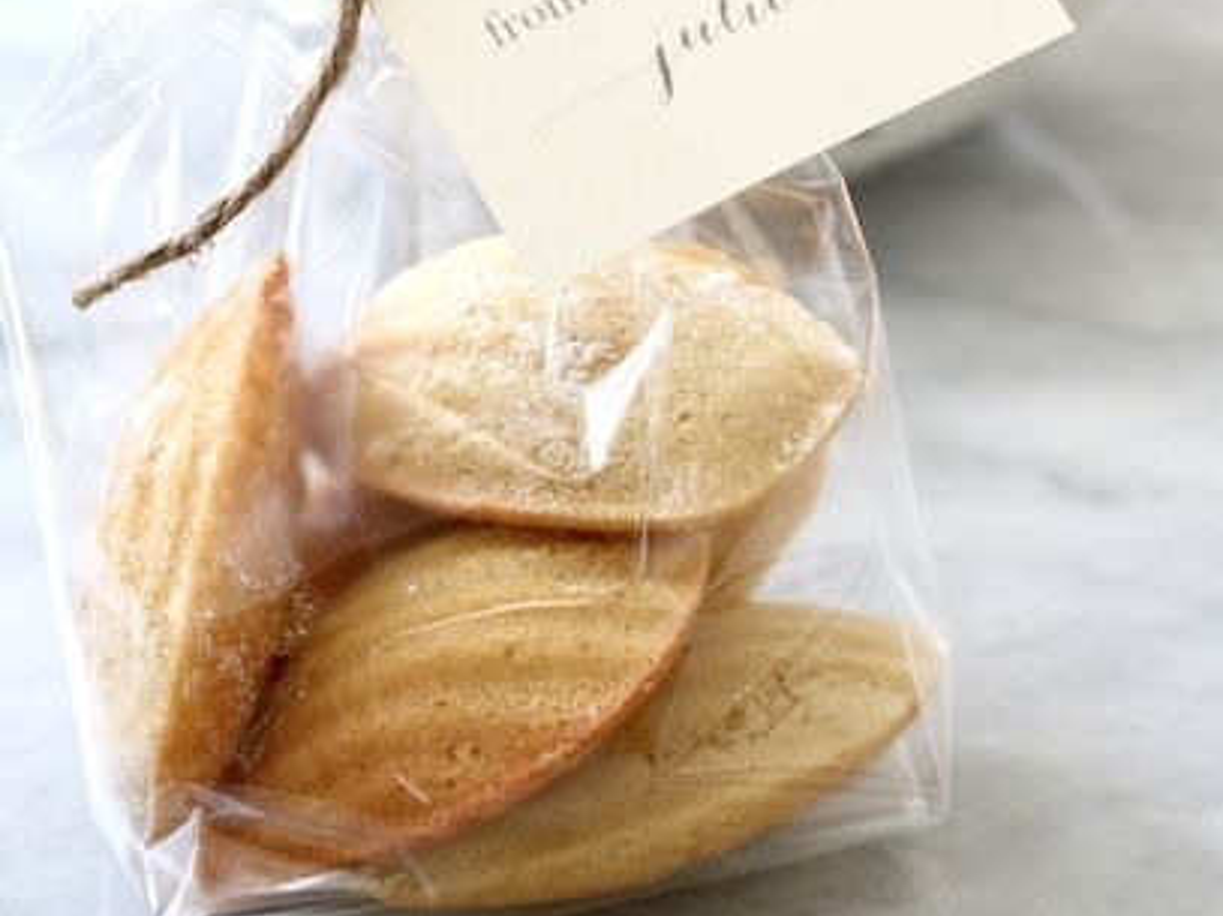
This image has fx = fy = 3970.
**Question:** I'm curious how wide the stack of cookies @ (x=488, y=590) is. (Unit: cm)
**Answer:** 8.2 cm

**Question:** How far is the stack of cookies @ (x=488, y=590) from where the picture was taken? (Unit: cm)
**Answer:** 44.2 cm

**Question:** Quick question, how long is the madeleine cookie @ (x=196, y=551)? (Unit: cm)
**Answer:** 6.4 cm

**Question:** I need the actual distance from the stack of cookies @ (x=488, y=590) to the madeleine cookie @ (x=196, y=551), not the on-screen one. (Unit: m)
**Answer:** 0.033 m

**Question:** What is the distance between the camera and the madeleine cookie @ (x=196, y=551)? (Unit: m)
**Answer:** 0.440 m

